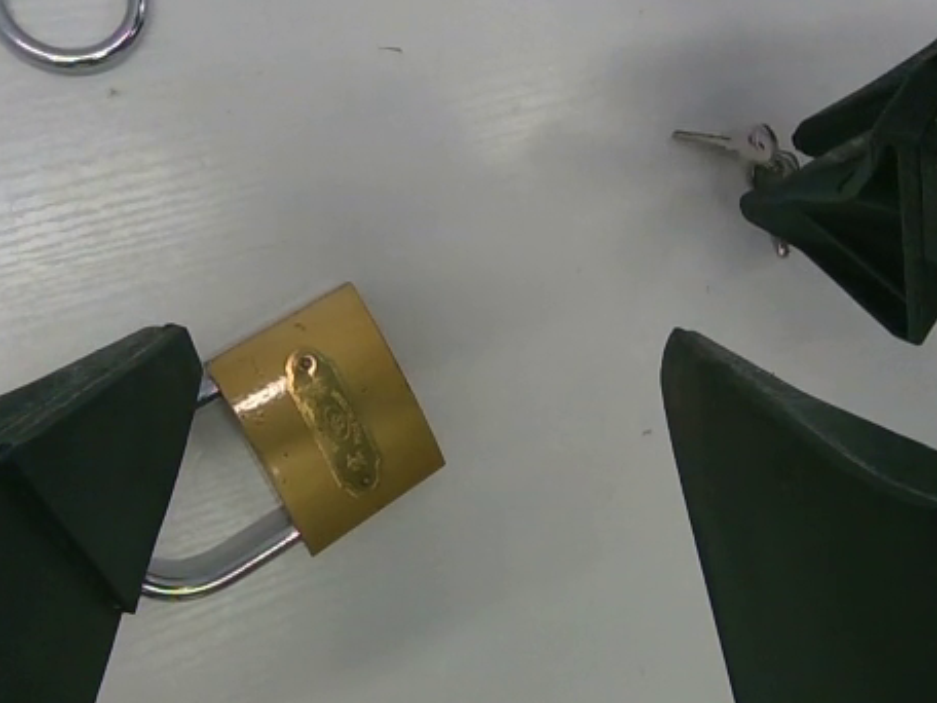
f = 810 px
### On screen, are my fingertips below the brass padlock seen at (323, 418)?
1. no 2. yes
1.

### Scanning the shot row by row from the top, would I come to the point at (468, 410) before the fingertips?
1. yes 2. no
2.

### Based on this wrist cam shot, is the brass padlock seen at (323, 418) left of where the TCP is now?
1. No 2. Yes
2.

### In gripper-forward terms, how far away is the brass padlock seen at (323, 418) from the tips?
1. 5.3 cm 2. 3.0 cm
2.

